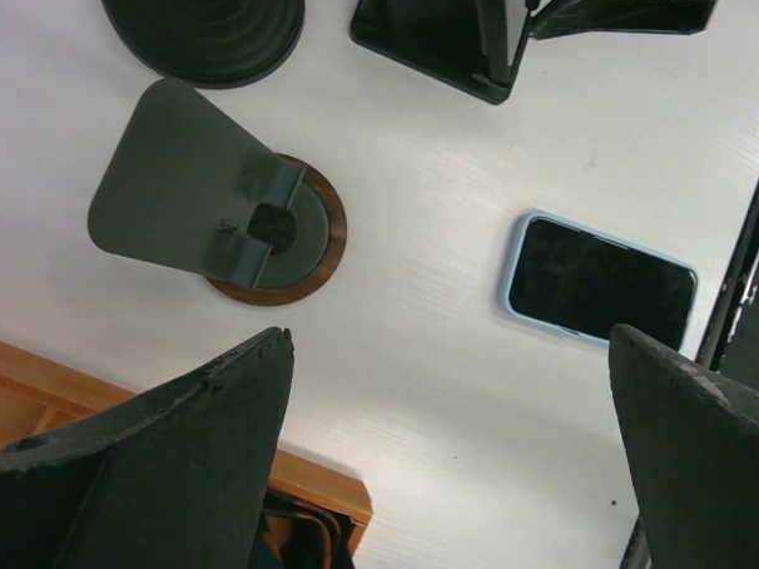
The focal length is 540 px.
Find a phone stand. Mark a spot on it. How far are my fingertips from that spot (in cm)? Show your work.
Where the fingertips would meet: pixel (448, 338), depth ~ 14.9 cm
Phone stand: pixel (206, 20), depth ~ 31.0 cm
Ahead = object depth - fingertip depth = 31.0 - 14.9 = 16.1 cm
Right of the fingertips ~ -14.2 cm
Down from the fingertips ~ -16.2 cm
Total distance = sqrt(ahead**2 + right**2 + down**2) = sqrt(16.1**2 + (-14.2)**2 + (-16.2)**2) = 26.9 cm
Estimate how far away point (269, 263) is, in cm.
32.4
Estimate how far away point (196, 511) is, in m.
0.093
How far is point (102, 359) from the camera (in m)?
0.309
